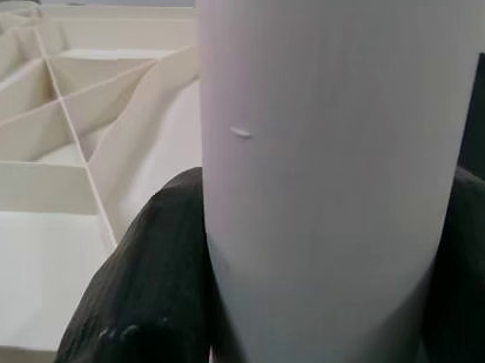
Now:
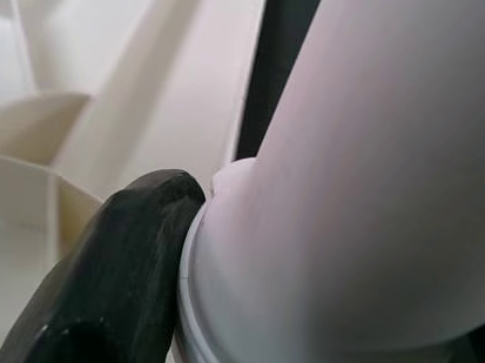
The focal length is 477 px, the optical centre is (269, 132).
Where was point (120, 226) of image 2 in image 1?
on the gripper
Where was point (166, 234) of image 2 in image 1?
on the gripper
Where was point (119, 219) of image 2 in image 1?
on the gripper
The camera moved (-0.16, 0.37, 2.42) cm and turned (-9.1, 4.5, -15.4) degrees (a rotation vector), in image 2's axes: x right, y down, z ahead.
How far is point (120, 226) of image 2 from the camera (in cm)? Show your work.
Same point in image 1: it moves with the camera, so can't triangulate
Depth by eye: about 6.3 cm
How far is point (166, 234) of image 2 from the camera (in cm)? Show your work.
Same point in image 1: it moves with the camera, so can't triangulate
Depth by eye: about 6.7 cm
